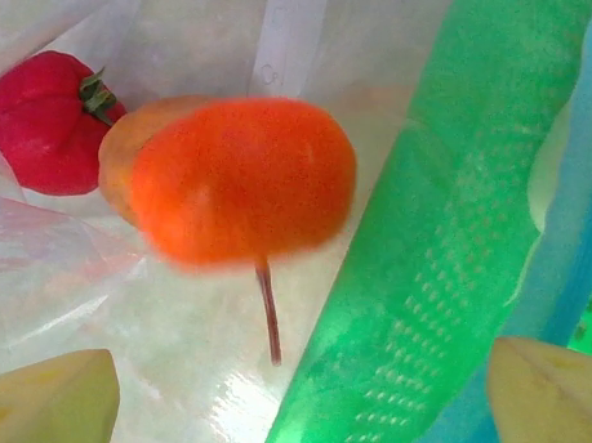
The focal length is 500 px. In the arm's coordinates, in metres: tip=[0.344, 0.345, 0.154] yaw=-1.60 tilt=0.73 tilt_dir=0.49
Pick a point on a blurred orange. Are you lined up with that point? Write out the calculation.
Blurred orange: at (243, 177)
Going straight down, the gripper lands at: (429, 305)
Offset right in the picture ~ -0.024 m
Offset up in the picture ~ 0.040 m
Picture right, in the arm's axes = (cos(yaw), sin(yaw)) = (cos(-1.60), sin(-1.60)) = (-0.029, -1.000)
Picture up, in the arm's axes = (-sin(yaw), cos(yaw)) = (1.000, -0.029)
Move = offset right * picture right + offset up * picture up = -0.024 * (-0.029, -1.000) + 0.040 * (1.000, -0.029) = (0.041, 0.023) m
New position = tip + move = (0.344, 0.345) + (0.041, 0.023) = (0.385, 0.368) m
Length of the move = sqrt(0.041**2 + 0.023**2) = 0.047 m
Lined up (within 0.02 m)? 0.047 >= 0.02, so no
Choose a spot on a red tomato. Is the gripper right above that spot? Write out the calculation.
Red tomato: at (49, 125)
Going straight down, the gripper lands at: (429, 305)
Offset right in the picture ~ -0.164 m
Offset up in the picture ~ 0.087 m
Picture right, in the arm's axes = (cos(yaw), sin(yaw)) = (cos(-1.60), sin(-1.60)) = (-0.029, -1.000)
Picture up, in the arm's axes = (-sin(yaw), cos(yaw)) = (1.000, -0.029)
Move = offset right * picture right + offset up * picture up = -0.164 * (-0.029, -1.000) + 0.087 * (1.000, -0.029) = (0.092, 0.161) m
New position = tip + move = (0.344, 0.345) + (0.092, 0.161) = (0.436, 0.506) m
Length of the move = sqrt(0.092**2 + 0.161**2) = 0.185 m
Lined up (within 0.02 m)? 0.185 >= 0.02, so no
